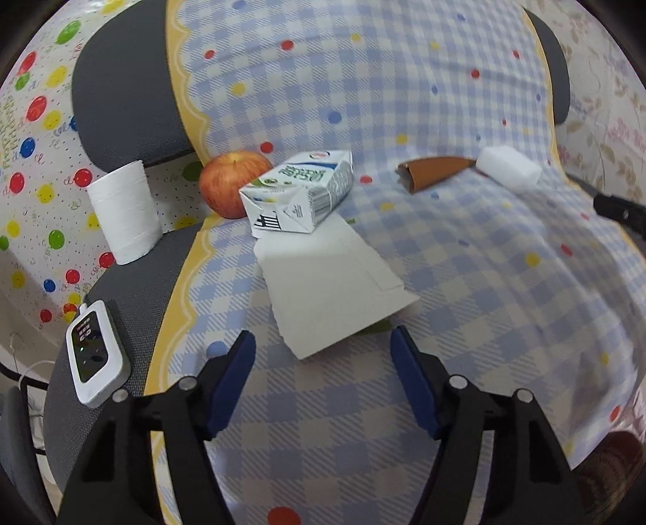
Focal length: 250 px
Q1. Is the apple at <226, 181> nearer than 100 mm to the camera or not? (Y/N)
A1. N.

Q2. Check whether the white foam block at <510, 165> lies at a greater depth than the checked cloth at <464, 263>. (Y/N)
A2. Y.

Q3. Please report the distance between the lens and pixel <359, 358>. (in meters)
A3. Roughly 0.120 m.

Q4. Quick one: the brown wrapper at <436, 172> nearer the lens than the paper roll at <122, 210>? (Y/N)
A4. N.

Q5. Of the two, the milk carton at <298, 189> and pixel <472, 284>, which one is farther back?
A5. The milk carton at <298, 189>.

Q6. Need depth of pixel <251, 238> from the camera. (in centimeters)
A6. Roughly 21.6 cm.

